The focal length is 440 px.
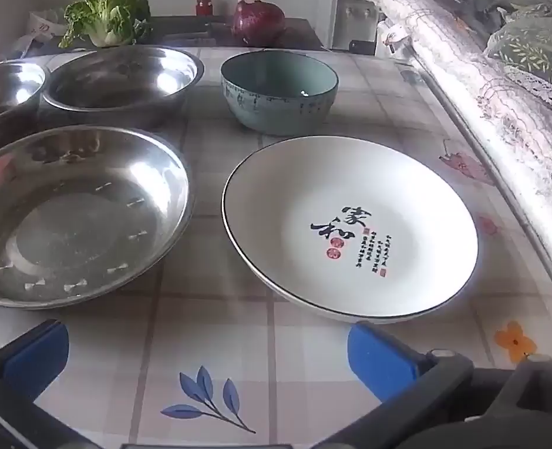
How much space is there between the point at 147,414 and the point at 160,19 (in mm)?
872

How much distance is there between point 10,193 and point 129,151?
0.109 metres

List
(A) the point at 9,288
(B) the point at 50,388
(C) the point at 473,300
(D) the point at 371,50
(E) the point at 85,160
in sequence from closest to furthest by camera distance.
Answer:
(B) the point at 50,388 < (A) the point at 9,288 < (C) the point at 473,300 < (E) the point at 85,160 < (D) the point at 371,50

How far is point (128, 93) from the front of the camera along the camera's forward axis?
0.469 m

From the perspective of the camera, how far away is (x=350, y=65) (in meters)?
0.595

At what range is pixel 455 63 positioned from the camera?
1.767ft

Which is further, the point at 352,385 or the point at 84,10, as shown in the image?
the point at 84,10

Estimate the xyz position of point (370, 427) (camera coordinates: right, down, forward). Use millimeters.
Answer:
(16, 32, 65)

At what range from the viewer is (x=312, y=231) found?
1.058 feet

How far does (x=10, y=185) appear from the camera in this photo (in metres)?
0.319

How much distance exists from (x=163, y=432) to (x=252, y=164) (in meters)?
0.207

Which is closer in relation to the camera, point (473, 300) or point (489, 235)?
point (473, 300)

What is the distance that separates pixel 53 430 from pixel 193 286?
0.231m

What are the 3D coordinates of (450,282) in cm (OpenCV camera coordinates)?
(11.7, 3.8, 27.5)

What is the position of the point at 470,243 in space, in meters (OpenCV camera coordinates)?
(0.141, 0.014, 0.295)

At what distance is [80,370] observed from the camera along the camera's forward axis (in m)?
0.229

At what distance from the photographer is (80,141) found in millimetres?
348

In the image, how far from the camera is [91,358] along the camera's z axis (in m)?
0.236

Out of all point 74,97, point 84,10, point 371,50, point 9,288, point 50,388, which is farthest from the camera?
point 371,50

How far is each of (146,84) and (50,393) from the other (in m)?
0.364

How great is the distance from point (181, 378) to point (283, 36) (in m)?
0.712

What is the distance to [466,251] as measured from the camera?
0.292 meters

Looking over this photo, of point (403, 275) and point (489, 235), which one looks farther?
point (489, 235)
